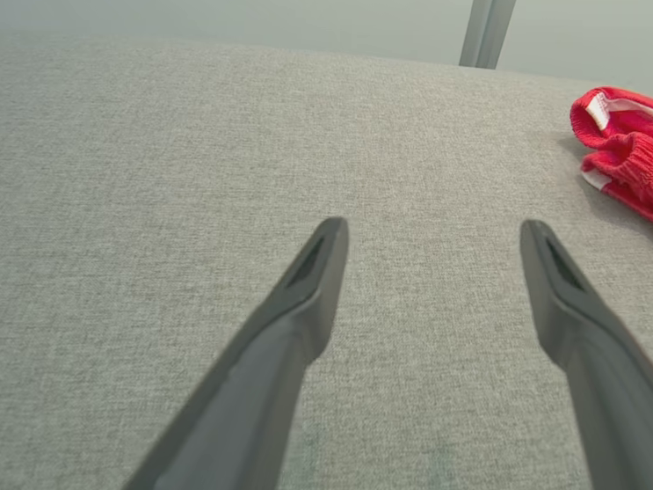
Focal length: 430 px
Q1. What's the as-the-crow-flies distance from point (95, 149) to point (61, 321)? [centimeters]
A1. I'd say 11.5 centimeters.

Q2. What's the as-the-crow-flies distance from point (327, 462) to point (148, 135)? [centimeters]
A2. I'd say 21.2 centimeters.

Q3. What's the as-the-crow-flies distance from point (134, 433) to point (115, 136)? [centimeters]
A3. I'd say 17.8 centimeters.

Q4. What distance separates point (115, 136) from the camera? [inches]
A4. Roughly 10.8 inches.

